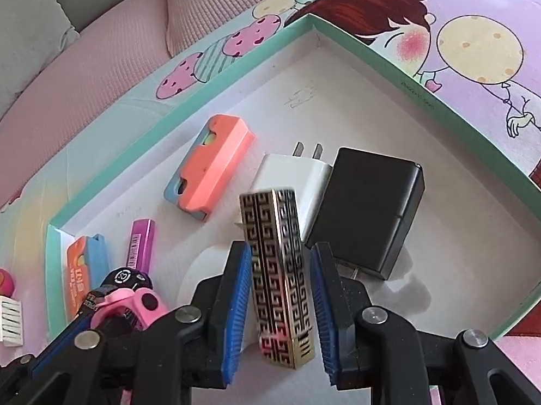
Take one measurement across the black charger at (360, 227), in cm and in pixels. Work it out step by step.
Real size ≈ 5.2 cm
Opposite edges: (346, 266), (386, 156)
Size in the image = √((386 - 346)² + (266 - 156)²) = 117 px
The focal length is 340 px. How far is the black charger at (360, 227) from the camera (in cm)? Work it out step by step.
Distance = focal length × real size / size in the image = 340 × 5.2 / 117 = 15.1 cm
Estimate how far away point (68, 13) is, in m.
0.719
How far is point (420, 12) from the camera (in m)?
0.222
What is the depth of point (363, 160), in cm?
15.1
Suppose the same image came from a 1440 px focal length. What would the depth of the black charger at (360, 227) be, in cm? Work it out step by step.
Distance = focal length × real size / size in the image = 1440 × 5.2 / 117 = 64.0 cm
